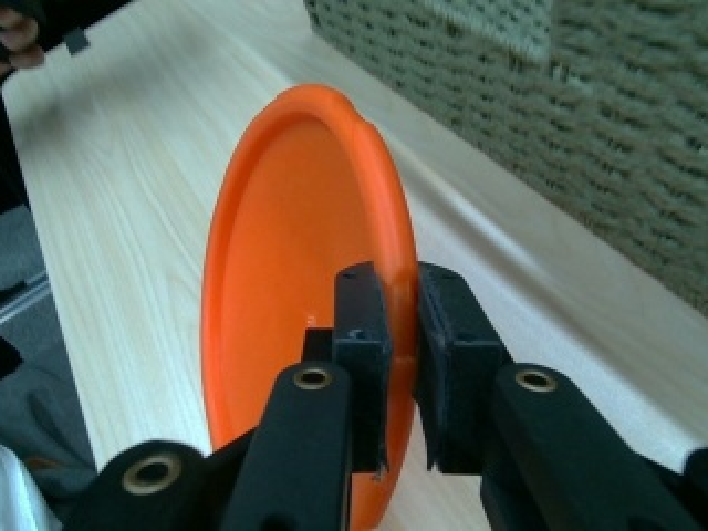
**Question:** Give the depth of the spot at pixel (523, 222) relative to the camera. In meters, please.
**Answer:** ~0.233 m

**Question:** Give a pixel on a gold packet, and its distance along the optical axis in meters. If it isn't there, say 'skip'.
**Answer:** skip

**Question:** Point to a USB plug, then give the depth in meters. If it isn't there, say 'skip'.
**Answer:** skip

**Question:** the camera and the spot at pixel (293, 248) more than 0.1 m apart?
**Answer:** Yep

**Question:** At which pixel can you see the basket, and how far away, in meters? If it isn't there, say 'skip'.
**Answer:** (651, 142), 0.162 m

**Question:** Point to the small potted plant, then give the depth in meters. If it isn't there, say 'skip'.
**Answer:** skip

